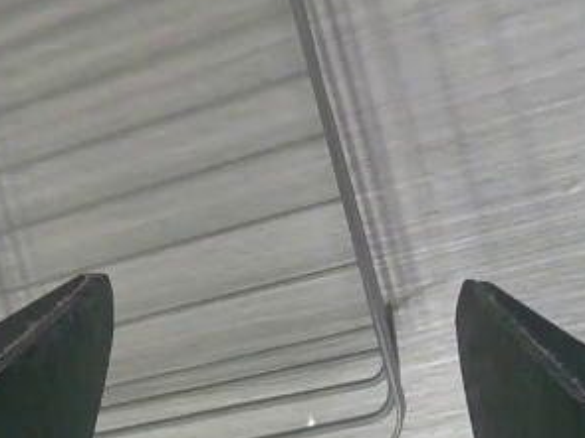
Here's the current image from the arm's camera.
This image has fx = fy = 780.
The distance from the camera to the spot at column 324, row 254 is 15.0 in.
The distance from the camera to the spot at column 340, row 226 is 14.9 in.
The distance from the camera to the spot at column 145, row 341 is 16.1 in.
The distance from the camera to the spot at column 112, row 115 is 15.8 in.
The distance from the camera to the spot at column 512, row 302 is 4.9 in.
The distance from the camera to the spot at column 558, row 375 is 3.7 in.
